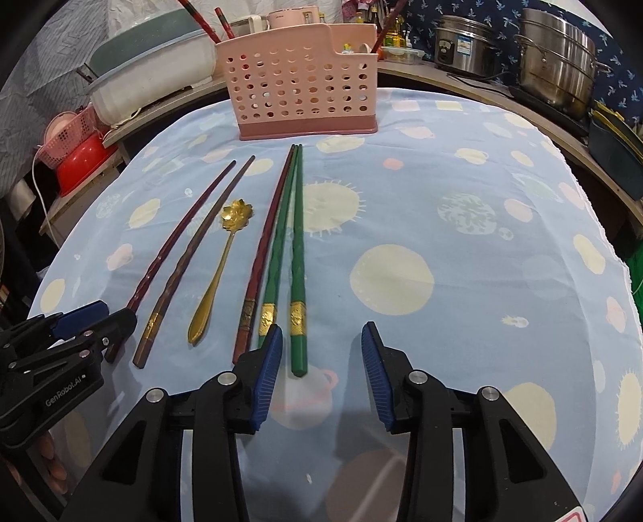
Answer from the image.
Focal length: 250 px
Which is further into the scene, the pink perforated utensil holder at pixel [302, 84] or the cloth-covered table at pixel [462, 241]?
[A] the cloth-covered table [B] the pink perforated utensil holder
B
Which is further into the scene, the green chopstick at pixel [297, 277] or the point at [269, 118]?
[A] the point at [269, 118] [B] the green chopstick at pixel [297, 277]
A
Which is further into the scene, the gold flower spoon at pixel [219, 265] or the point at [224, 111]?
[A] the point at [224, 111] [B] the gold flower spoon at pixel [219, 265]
A
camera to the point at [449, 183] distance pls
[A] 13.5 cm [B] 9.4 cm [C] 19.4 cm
C
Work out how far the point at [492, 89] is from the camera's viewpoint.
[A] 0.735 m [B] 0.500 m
B
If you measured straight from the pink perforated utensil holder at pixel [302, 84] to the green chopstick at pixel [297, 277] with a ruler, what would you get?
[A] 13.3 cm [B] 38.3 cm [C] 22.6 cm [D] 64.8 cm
C
